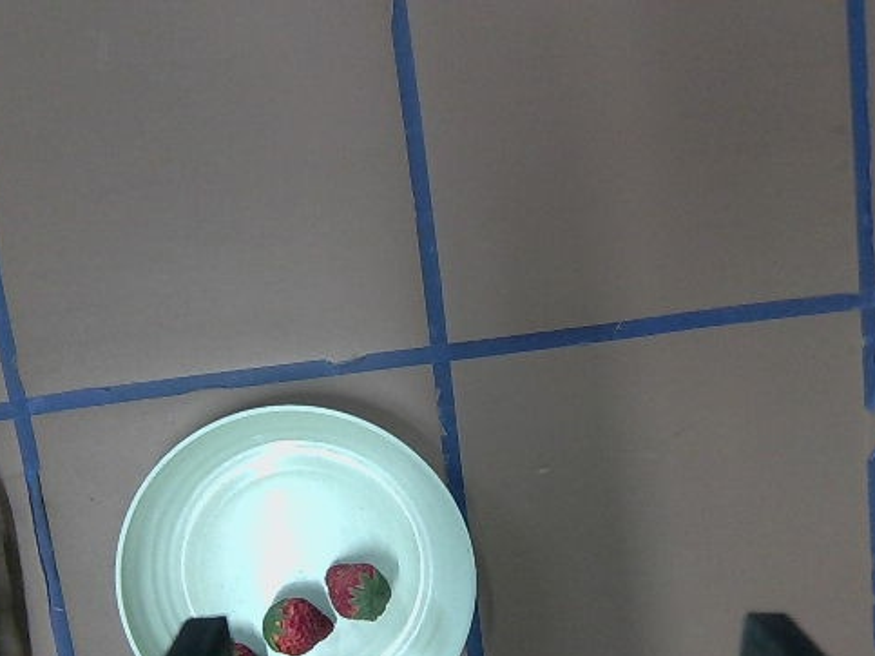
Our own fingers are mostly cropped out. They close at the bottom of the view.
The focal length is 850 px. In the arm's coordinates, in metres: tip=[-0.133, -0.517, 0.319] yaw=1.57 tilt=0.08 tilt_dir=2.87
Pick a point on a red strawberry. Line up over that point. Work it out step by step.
Red strawberry: at (359, 588)
Where the gripper would land: (445, 426)
Gap right in the picture ~ -0.048 m
Gap up in the picture ~ -0.083 m
Picture right, in the arm's axes = (cos(yaw), sin(yaw)) = (cos(1.57), sin(1.57)) = (0.001, 1.000)
Picture up, in the arm's axes = (-sin(yaw), cos(yaw)) = (-1.000, 0.001)
Move = gap right * picture right + gap up * picture up = -0.048 * (0.001, 1.000) + (-0.083) * (-1.000, 0.001) = (0.083, -0.048) m
New position = tip + move = (-0.133, -0.517) + (0.083, -0.048) = (-0.050, -0.565) m
Length of the move = sqrt(0.083**2 + (-0.048)**2) = 0.096 m
Lined up already (within 0.02 m)? 0.096 >= 0.02, so no
